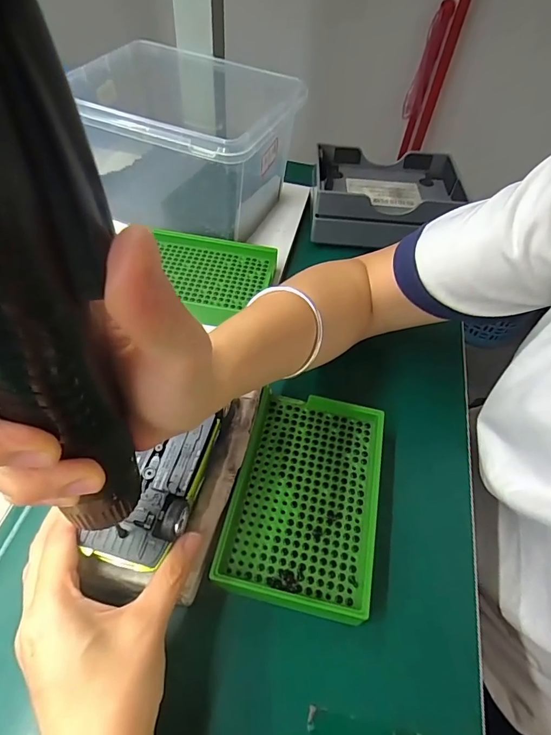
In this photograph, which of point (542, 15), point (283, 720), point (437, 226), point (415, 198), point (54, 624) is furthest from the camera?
point (542, 15)

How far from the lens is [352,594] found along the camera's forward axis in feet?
0.818

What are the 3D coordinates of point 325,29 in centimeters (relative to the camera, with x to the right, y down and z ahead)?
(7.4, -50.8, 64.9)

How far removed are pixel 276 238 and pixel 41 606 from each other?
370 millimetres

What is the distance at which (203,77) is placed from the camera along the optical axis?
47.5 centimetres

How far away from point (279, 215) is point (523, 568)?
39.2 centimetres

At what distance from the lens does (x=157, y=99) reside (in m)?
0.485

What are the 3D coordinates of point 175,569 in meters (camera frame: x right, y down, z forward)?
(-0.051, 0.103, 0.220)

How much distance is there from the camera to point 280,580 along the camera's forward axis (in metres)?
0.252

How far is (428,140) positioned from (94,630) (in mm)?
1065

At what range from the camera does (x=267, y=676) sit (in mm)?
233

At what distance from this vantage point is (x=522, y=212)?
0.234 meters

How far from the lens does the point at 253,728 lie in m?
0.217

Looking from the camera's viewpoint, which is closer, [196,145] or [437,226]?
[437,226]

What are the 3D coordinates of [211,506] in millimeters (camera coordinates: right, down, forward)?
(-38, 83, 256)

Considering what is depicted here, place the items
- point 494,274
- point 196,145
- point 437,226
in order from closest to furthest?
point 494,274 < point 437,226 < point 196,145

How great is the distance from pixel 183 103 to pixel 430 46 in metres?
0.594

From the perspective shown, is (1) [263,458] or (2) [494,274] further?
(1) [263,458]

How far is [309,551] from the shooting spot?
26.2 cm

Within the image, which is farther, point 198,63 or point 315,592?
point 198,63

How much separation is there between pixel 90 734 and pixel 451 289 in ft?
0.946

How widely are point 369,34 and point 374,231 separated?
502 millimetres

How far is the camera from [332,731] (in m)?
0.221
